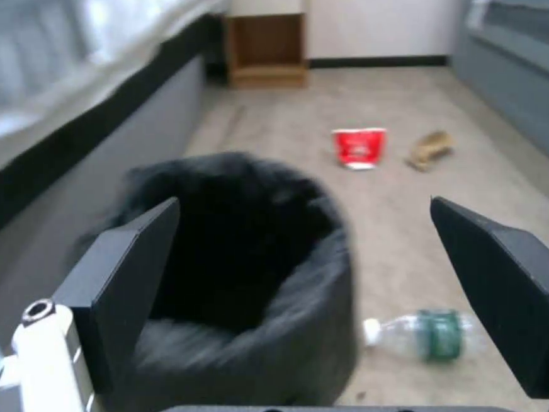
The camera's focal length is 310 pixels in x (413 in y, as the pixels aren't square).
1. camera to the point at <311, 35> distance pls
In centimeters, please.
179.9 centimeters
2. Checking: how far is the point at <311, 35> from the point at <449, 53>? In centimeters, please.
79.2 centimeters
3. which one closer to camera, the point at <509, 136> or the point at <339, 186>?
the point at <339, 186>
